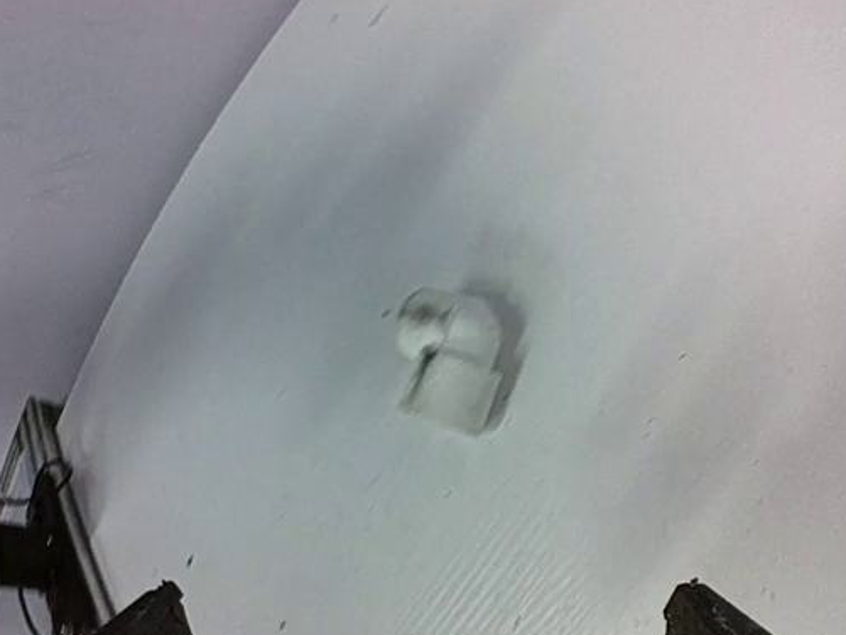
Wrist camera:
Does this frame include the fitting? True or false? true
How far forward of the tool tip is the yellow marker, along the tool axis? I can't find the yellow marker in this picture.
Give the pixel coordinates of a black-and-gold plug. There isn't a black-and-gold plug in this view.
